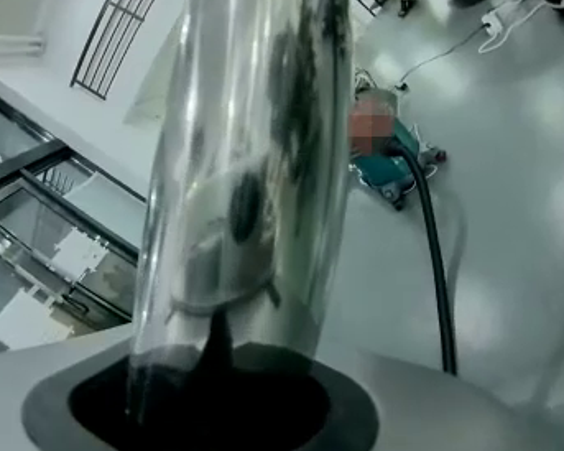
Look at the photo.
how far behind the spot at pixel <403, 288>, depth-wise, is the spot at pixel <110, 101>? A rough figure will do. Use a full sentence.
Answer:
The additional distance from the camera to the spot at pixel <110, 101>, beyond the spot at pixel <403, 288>, is 7ft.
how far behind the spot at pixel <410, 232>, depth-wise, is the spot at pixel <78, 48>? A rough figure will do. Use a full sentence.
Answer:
The additional distance from the camera to the spot at pixel <78, 48>, beyond the spot at pixel <410, 232>, is 5ft.
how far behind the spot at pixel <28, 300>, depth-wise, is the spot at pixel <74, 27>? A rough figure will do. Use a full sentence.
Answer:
The additional distance from the camera to the spot at pixel <74, 27>, beyond the spot at pixel <28, 300>, is 4ft.
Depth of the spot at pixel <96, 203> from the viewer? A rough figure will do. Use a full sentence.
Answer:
The range from the camera to the spot at pixel <96, 203> is 8ft.
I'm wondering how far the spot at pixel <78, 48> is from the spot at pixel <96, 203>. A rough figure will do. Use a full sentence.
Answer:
The segment joining the spot at pixel <96, 203> and the spot at pixel <78, 48> has a length of 10ft.
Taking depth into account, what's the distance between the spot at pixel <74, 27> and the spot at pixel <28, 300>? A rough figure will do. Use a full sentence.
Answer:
A straight line from the spot at pixel <74, 27> to the spot at pixel <28, 300> would be 15ft long.
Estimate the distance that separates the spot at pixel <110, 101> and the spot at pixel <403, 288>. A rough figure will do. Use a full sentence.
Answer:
From the spot at pixel <110, 101> to the spot at pixel <403, 288> it is 15ft.
